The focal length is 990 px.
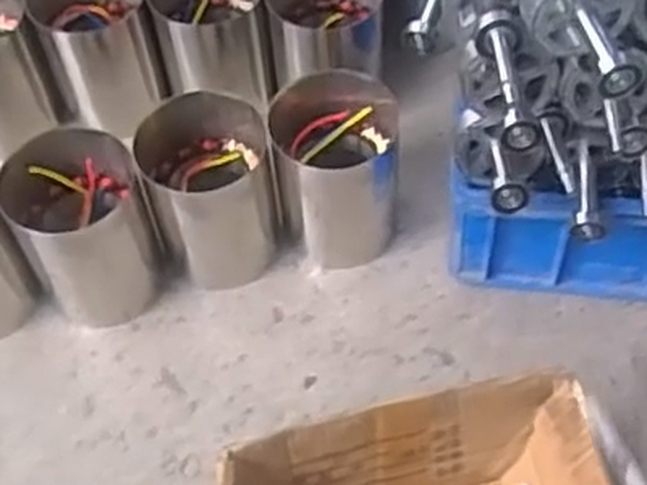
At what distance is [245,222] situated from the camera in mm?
940

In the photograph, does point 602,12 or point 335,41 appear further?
point 335,41

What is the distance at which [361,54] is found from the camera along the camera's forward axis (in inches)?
40.59

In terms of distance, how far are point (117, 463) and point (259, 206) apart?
0.267 m

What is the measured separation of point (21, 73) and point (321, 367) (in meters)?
0.438

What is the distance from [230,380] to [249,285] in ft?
0.357

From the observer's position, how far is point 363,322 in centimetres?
96.1

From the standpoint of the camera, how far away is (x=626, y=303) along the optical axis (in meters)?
0.950

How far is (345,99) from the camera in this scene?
35.85 inches

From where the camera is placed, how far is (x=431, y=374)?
92.2cm

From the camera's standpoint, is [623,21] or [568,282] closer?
[623,21]

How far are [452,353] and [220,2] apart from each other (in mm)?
461

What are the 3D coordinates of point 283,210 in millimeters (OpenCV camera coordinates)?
(-38, -31, 959)

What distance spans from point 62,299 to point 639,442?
556 mm

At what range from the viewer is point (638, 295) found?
94.4 centimetres

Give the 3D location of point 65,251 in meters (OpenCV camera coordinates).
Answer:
(-0.231, 0.008, 0.895)

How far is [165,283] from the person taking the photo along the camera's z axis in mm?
987

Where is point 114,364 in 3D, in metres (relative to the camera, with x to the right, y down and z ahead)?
(-0.198, 0.116, 0.943)

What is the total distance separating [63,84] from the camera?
3.475 ft

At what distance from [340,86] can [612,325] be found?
347 millimetres

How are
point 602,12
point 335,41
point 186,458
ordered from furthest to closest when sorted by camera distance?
1. point 335,41
2. point 186,458
3. point 602,12

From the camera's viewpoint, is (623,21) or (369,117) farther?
(369,117)

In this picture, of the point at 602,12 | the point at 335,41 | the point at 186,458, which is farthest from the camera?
the point at 335,41
